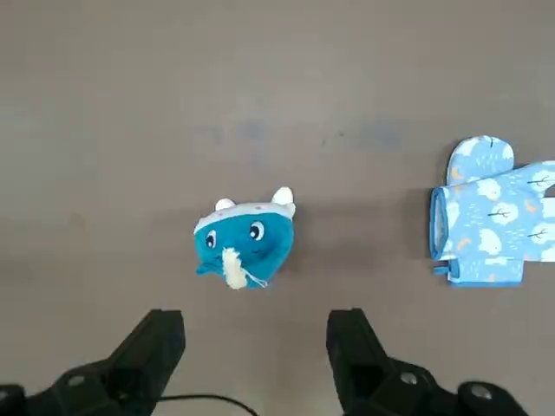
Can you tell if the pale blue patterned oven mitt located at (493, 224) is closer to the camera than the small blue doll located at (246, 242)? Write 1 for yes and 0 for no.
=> 0
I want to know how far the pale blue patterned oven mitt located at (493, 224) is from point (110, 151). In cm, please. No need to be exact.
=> 67 centimeters or so.
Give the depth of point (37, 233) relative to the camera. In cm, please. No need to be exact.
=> It's 62 centimeters away.
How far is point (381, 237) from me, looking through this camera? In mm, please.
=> Maybe 603 millimeters.
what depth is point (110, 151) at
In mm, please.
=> Point (110, 151) sits about 587 millimeters away.
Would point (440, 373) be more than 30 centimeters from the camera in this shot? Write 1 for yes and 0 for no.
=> 1
